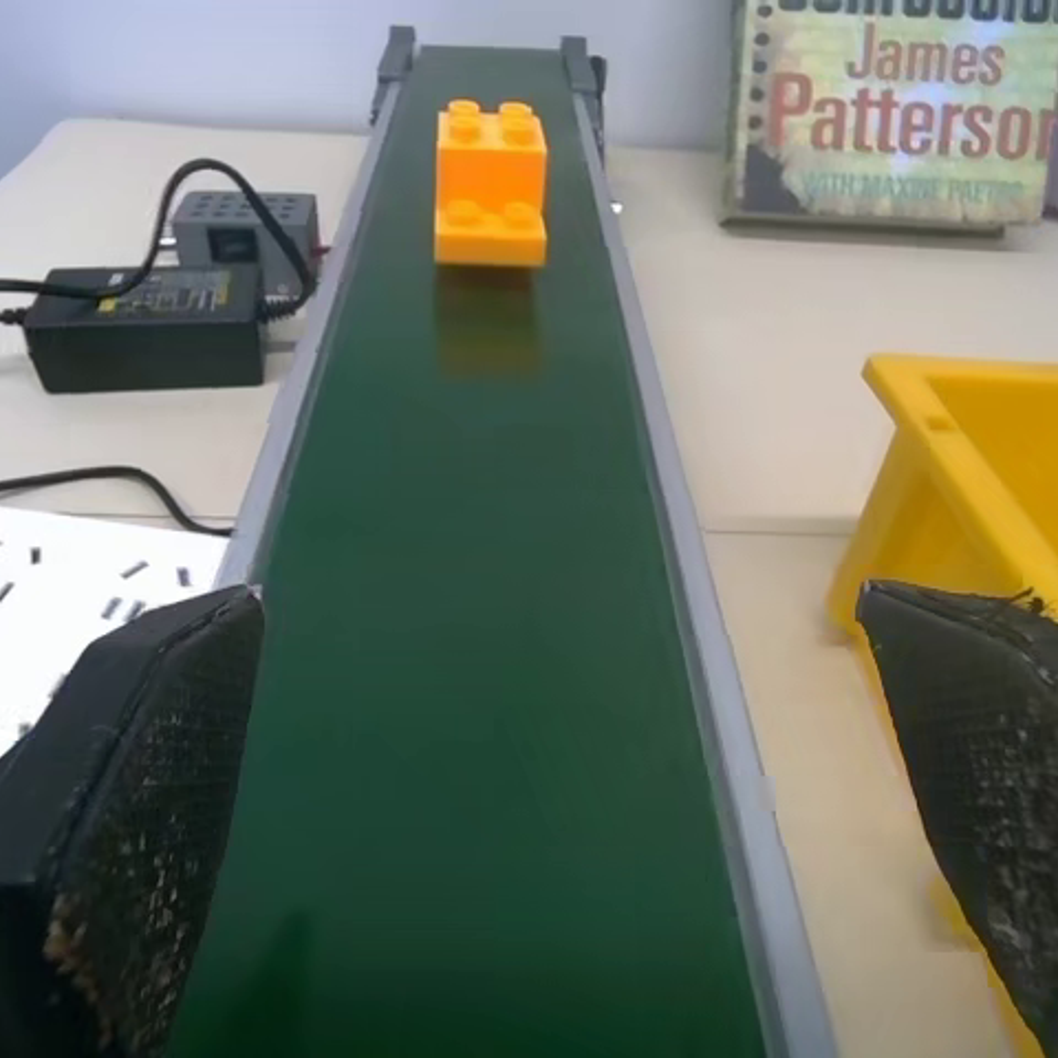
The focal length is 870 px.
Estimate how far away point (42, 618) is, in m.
0.223
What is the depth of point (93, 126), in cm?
59.9
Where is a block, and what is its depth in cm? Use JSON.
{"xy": [490, 186], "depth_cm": 27.4}
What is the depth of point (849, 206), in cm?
47.8
